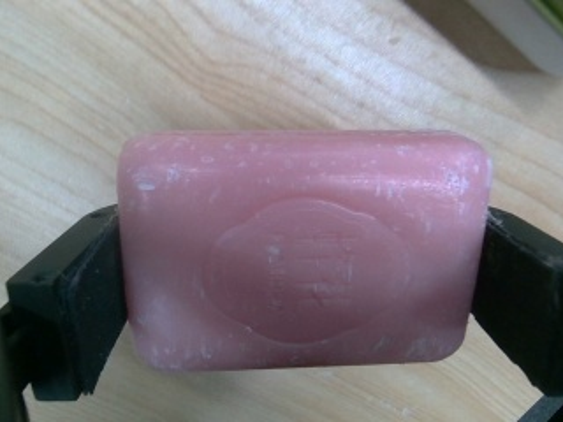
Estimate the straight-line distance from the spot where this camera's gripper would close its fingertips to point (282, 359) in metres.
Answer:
0.043

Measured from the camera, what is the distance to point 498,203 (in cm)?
14.4

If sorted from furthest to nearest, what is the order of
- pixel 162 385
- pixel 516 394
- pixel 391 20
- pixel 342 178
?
pixel 516 394
pixel 162 385
pixel 391 20
pixel 342 178

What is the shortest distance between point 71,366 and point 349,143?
5.9cm

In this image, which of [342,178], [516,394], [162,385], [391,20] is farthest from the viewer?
[516,394]

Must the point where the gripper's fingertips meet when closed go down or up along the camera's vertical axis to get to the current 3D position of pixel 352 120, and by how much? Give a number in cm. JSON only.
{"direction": "up", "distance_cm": 3.7}

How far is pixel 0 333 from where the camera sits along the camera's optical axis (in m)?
0.057

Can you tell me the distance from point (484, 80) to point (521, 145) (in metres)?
0.028

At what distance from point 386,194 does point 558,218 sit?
12.0 cm

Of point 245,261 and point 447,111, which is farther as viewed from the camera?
point 447,111

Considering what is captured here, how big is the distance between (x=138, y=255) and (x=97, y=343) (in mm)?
17

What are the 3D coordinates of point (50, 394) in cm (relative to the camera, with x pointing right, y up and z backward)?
(-3.8, -3.1, -6.2)

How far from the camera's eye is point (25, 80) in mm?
111

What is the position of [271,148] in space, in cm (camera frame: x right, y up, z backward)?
(-0.2, 1.1, -6.5)

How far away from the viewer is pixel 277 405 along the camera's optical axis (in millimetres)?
163

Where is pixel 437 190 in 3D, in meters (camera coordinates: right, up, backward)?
(0.028, 0.004, -0.069)

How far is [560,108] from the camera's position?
0.134 meters

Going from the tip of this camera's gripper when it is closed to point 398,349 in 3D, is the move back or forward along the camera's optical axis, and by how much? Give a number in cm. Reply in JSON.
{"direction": "back", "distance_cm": 3.4}

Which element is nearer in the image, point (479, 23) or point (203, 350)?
point (203, 350)

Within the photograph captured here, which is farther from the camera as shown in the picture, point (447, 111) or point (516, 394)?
point (516, 394)

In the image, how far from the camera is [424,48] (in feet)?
0.405

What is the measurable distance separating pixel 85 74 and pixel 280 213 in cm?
8.5

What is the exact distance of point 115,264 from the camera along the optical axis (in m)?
0.074

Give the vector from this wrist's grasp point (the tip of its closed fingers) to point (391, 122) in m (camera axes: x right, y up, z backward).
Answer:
(0.031, 0.037, -0.018)

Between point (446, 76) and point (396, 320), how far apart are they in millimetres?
89

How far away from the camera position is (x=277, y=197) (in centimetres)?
6.6

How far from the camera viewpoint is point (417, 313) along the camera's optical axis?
7.7 cm
